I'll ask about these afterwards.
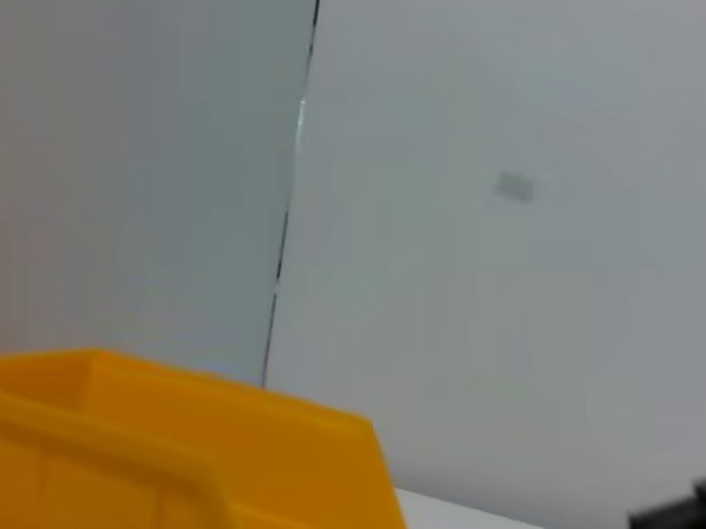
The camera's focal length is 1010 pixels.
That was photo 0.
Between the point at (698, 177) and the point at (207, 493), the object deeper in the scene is the point at (698, 177).
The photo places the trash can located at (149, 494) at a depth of 40.6 centimeters.
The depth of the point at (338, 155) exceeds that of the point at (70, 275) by 26.4 centimeters.
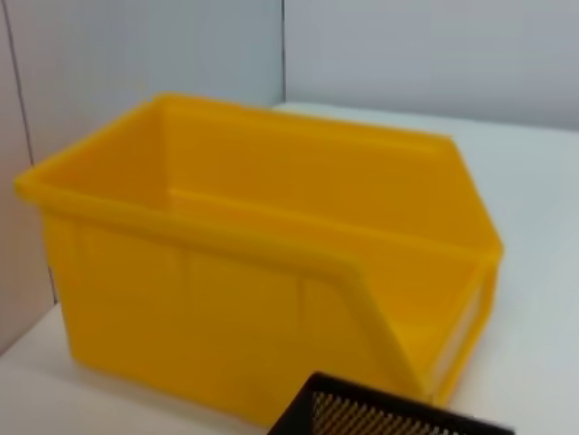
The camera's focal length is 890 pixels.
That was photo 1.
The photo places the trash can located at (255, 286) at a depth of 40.8 centimeters.
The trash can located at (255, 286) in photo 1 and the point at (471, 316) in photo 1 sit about 12.9 centimeters from each other.
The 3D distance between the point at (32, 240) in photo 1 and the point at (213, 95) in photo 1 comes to 26.0 centimeters.
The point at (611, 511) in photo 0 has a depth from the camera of 83.1 centimeters.
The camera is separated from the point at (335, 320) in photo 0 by 90.3 centimeters.
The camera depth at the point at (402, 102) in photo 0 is 88.4 centimeters.
